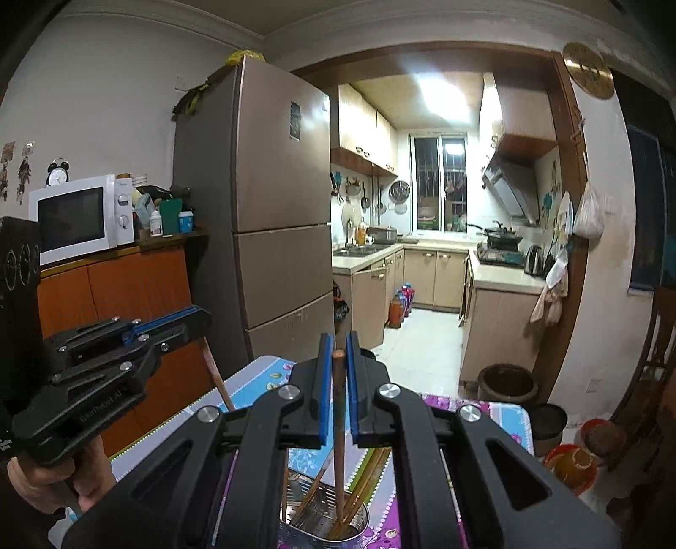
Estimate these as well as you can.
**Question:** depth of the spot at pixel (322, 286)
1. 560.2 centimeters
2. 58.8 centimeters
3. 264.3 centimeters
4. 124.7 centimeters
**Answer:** 4. 124.7 centimeters

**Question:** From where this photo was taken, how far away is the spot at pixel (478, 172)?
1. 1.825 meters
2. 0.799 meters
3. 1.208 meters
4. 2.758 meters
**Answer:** 4. 2.758 meters

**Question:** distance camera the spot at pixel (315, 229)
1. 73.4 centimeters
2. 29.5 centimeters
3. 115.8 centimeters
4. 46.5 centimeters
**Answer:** 3. 115.8 centimeters

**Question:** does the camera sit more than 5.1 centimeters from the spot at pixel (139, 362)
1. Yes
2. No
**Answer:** 1. Yes

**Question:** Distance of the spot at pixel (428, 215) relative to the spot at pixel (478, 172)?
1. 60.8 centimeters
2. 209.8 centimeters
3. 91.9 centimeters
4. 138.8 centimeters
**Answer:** 3. 91.9 centimeters

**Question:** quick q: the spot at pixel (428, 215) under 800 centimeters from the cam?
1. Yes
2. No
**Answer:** 1. Yes

